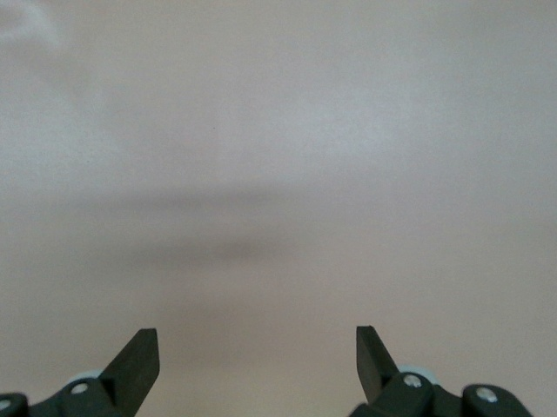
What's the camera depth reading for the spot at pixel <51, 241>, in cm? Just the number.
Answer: 64.7
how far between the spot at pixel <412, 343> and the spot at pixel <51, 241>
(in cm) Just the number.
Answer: 72.8
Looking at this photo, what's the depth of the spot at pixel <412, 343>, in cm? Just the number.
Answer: 64.8
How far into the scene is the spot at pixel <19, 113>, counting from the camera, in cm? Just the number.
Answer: 61.1
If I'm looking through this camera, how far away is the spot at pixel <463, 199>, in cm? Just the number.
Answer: 60.1
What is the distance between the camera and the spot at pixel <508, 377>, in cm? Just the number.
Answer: 65.1
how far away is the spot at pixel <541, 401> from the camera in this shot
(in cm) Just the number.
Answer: 65.6
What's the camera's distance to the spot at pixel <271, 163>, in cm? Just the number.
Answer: 60.6
